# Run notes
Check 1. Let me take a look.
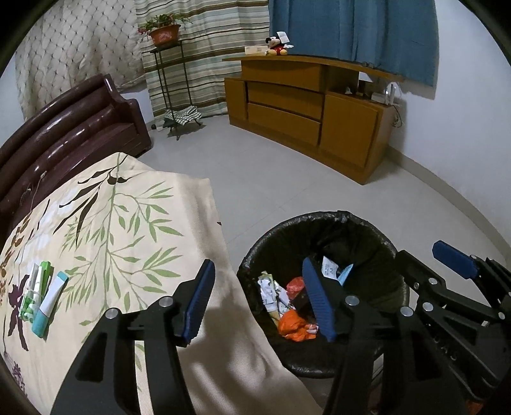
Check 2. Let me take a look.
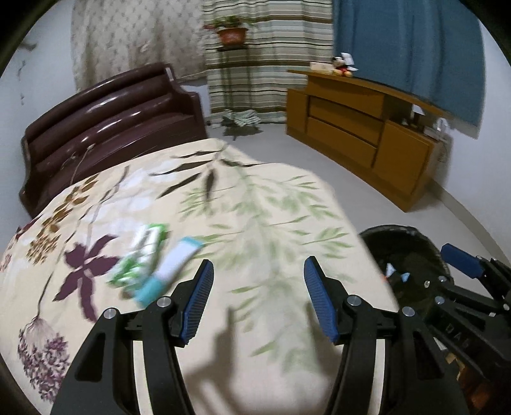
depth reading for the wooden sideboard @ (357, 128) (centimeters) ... 109.0
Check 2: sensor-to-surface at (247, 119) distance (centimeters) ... 177.0
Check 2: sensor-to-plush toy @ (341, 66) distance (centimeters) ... 106.4
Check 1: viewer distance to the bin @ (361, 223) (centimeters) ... 27.8
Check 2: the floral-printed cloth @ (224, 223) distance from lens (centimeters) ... 21.4
